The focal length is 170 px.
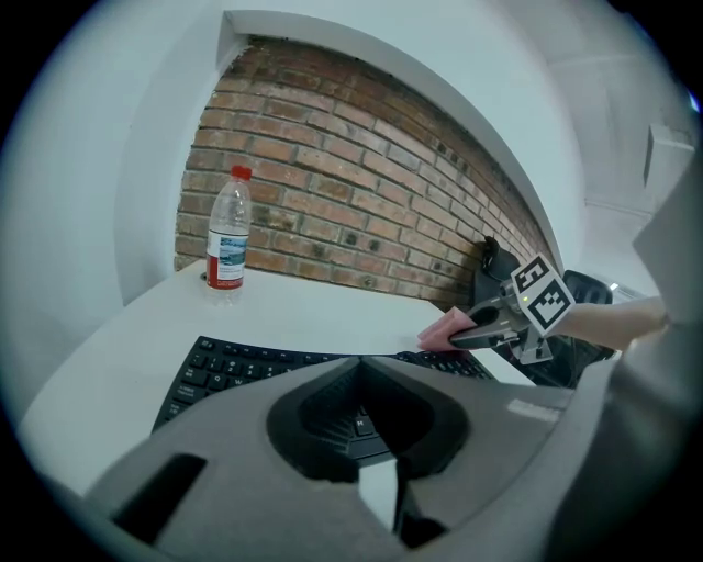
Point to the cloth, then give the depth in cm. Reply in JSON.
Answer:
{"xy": [446, 326], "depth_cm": 24.5}

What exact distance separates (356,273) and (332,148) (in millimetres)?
371

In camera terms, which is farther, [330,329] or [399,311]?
[399,311]

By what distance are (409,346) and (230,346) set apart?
293 millimetres

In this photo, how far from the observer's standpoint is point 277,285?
0.38 metres

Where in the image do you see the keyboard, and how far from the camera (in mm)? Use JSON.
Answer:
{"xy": [237, 361], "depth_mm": 135}

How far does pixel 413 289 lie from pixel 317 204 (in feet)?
1.47

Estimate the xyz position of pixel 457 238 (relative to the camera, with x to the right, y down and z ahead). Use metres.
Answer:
(0.415, -0.168, 0.601)

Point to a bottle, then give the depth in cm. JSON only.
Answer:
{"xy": [227, 242], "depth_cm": 20.6}

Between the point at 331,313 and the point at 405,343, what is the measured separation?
165 mm

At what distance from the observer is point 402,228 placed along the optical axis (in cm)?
51.5

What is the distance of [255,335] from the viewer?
0.21 meters

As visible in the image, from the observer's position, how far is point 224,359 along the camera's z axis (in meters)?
0.13

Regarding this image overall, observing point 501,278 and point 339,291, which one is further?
point 501,278

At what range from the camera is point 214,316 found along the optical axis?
0.687 feet

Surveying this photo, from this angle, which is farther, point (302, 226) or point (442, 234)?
point (442, 234)

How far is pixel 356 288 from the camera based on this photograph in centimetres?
54.1

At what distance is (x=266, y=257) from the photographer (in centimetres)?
42.3

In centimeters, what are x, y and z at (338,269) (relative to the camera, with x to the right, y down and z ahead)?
(-5.1, -3.2, 50.0)

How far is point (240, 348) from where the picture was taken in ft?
0.49
